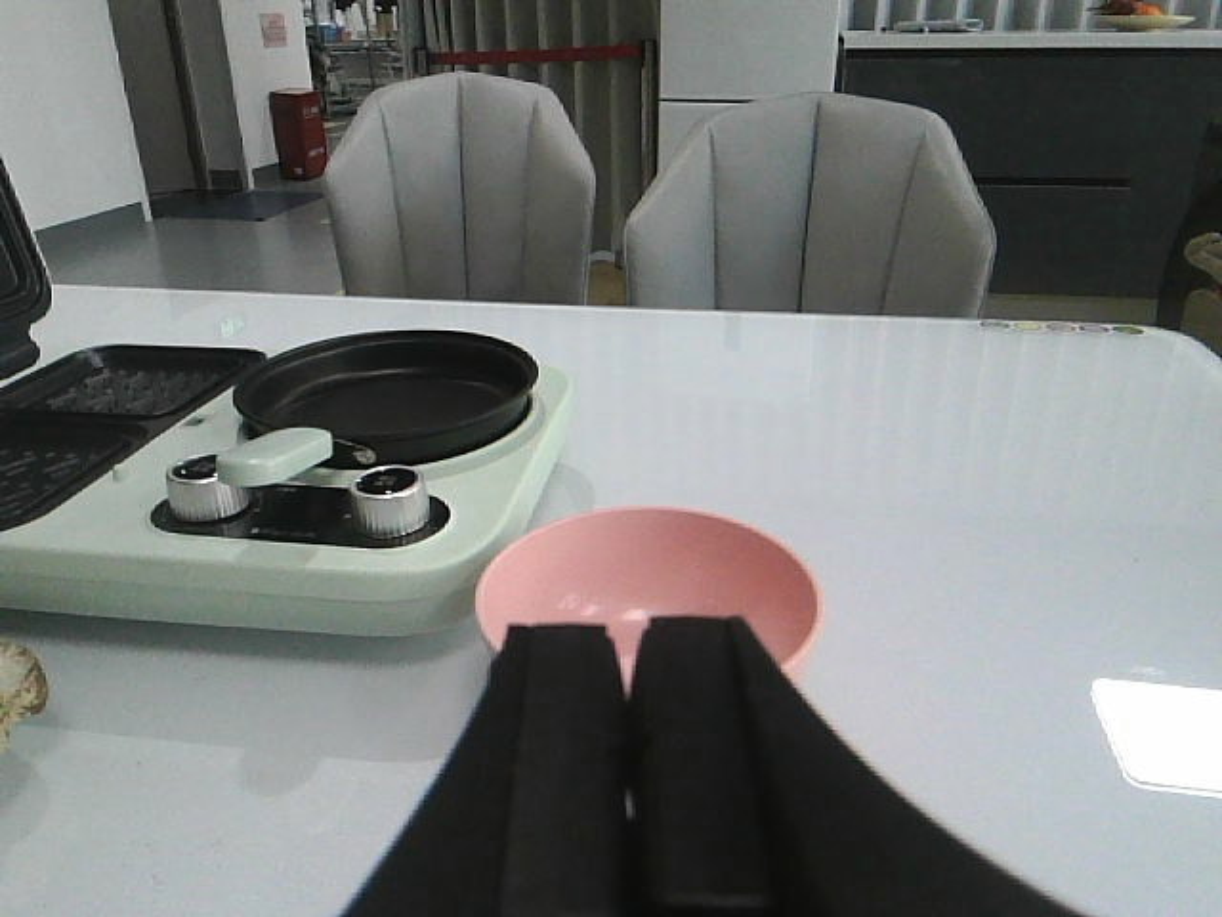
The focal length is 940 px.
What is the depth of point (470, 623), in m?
0.442
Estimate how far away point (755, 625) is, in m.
0.386
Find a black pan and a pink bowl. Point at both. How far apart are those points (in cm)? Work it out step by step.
Black pan: pixel (401, 396), depth: about 55.9 cm
Pink bowl: pixel (613, 568), depth: about 41.4 cm
Difference across the image: about 14.9 cm
Depth difference = 55.9 - 41.4 = 14.5 cm
Distance = sqrt(difference across the image^2 + depth difference^2) = sqrt(14.9^2 + 14.5^2) = 20.8 cm
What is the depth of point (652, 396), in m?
0.703
